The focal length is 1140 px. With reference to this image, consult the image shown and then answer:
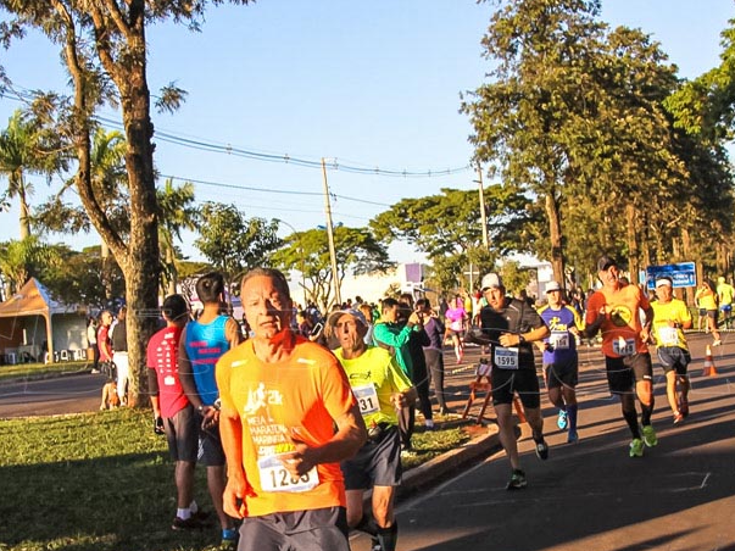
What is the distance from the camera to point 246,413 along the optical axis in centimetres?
477

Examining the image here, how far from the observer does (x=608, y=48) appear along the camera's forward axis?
40160 mm

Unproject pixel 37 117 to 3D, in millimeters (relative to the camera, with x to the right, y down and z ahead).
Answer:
(-5945, -2840, 20470)

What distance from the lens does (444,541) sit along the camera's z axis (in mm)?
8658

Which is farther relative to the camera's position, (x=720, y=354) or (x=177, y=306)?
(x=720, y=354)

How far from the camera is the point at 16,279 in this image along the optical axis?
206 ft

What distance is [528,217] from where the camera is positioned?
7499cm

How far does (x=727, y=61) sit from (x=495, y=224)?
111 ft

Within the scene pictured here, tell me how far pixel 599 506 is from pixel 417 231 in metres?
64.8

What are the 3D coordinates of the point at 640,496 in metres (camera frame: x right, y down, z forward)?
(2.35, 1.91, 9.87)

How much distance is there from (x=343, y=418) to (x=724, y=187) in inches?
2080

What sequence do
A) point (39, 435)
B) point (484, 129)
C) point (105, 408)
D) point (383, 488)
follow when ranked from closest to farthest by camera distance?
point (383, 488) → point (39, 435) → point (105, 408) → point (484, 129)

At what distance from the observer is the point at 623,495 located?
9981 mm

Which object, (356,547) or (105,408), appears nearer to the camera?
(356,547)

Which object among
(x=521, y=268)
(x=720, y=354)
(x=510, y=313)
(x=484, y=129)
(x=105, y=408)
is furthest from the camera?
(x=521, y=268)

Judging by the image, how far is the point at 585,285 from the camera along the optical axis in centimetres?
7424

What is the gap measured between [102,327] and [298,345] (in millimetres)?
20101

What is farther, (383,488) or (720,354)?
(720,354)

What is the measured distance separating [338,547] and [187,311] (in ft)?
15.1

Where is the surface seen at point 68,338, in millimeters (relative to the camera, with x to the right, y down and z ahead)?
(-15897, 3343, 60361)

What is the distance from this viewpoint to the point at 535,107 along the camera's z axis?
3902cm

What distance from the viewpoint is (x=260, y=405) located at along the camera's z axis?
4.73 meters

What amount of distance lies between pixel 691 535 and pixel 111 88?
14827 millimetres
